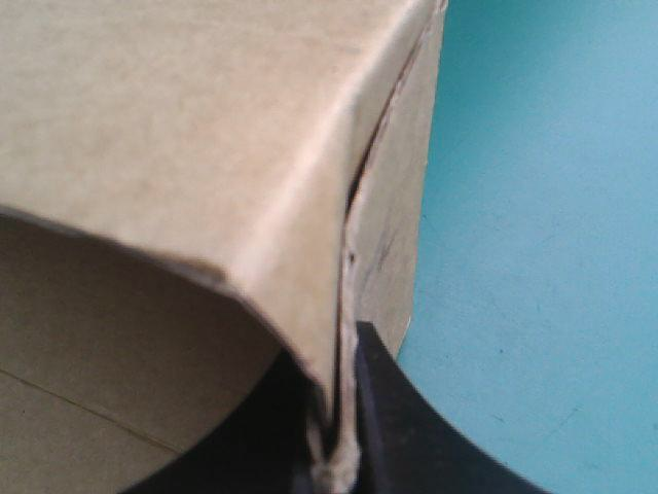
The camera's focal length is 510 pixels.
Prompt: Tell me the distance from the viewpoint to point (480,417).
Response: Its depth is about 10.1 inches.

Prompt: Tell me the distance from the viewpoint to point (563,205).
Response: Its depth is about 12.4 inches.

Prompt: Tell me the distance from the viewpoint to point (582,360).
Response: Its depth is about 10.5 inches.

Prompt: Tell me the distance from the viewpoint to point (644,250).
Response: Its depth is about 11.6 inches.

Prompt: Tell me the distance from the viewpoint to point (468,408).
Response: Its depth is about 10.1 inches.

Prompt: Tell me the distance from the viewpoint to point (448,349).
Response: Its depth is about 10.8 inches.

